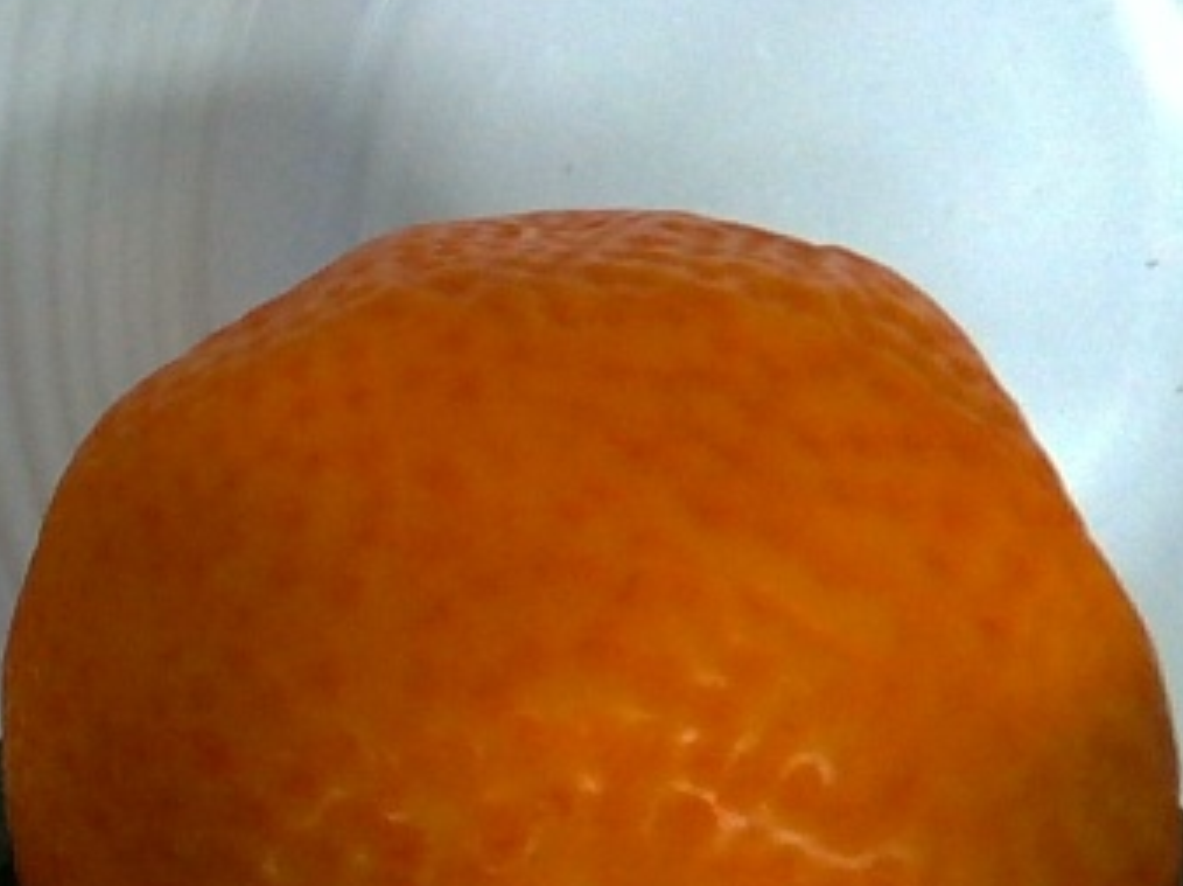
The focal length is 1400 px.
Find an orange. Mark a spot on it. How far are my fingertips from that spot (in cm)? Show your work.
Where the fingertips would meet: pixel (541, 766), depth ≈ 10.2 cm
Orange: pixel (593, 779), depth ≈ 6.3 cm
Forward = object depth - fingertip depth = 6.3 - 10.2 = -3.9 cm
Right of the fingertips ≈ -0.2 cm
Down from the fingertips ≈ -0.6 cm
Straight-line distance = sqrt(forward^2 + right^2 + down^2) = sqrt((-3.9)^2 + (-0.2)^2 + (-0.6)^2) = 4.0 cm
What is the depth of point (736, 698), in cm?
6.3
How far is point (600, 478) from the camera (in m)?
0.066
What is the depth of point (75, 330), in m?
0.136
